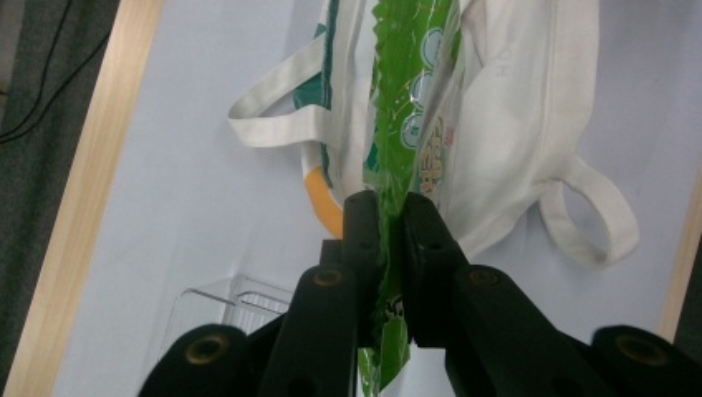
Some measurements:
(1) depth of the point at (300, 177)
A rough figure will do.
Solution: ~33 cm
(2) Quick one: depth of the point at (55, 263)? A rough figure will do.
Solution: ~38 cm
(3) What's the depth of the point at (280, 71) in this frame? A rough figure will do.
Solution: ~32 cm
